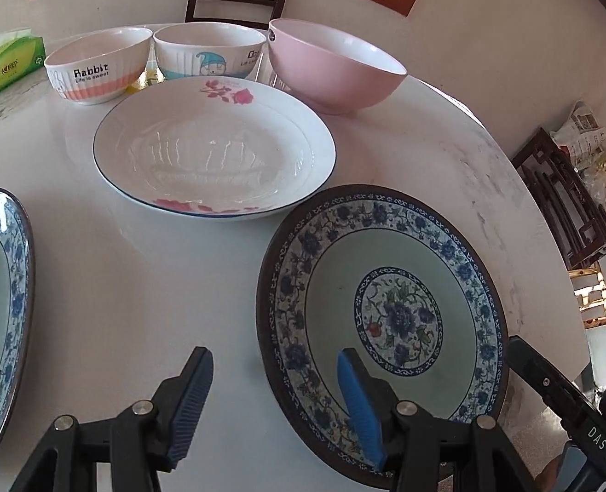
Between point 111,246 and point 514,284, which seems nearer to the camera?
point 111,246

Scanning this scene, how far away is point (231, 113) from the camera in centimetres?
22.9

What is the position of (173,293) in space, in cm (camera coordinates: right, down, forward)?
(-6.8, 2.4, 13.6)

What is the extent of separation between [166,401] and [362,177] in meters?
0.22

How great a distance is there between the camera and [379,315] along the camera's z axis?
165mm

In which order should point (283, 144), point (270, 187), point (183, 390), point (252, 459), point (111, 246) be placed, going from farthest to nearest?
point (283, 144) → point (270, 187) → point (111, 246) → point (252, 459) → point (183, 390)

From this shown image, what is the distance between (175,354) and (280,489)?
0.288 feet

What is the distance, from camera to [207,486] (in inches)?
3.53

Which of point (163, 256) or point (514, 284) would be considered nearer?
point (163, 256)

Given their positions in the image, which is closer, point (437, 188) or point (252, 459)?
point (252, 459)

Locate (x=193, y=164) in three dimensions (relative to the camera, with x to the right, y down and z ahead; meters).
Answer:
(-0.078, -0.061, 0.189)

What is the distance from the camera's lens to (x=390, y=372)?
0.484 ft

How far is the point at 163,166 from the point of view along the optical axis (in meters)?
0.18

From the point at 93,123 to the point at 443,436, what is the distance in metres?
0.31

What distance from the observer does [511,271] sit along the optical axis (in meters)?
0.27

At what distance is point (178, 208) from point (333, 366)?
115 mm

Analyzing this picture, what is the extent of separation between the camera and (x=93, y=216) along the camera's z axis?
0.14 metres

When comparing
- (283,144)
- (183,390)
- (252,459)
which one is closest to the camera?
(183,390)

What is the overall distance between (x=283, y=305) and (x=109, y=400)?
100 millimetres

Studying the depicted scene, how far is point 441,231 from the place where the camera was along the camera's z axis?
211 millimetres

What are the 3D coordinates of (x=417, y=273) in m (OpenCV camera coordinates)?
(0.083, 0.018, 0.193)

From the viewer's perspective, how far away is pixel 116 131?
15.8cm

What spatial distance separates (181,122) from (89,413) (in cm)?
22.4
